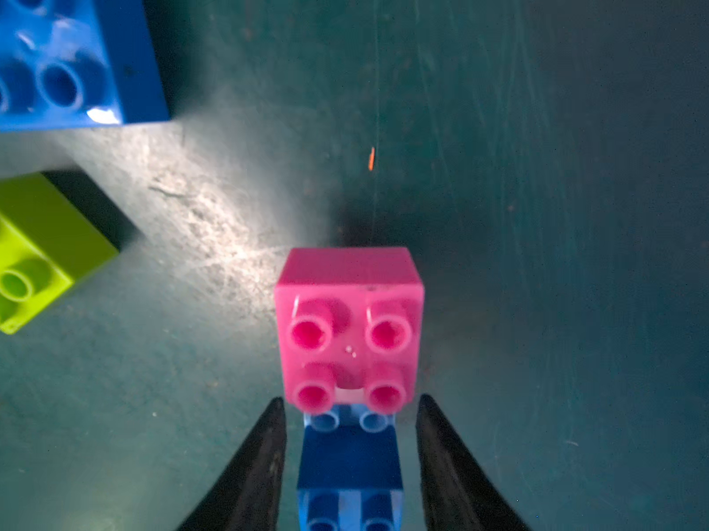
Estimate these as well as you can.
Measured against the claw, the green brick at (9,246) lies left.
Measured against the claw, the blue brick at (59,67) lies left.
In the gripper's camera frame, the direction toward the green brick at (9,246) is up.
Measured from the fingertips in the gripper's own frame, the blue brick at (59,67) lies 62 mm left, 94 mm up and 12 mm forward.
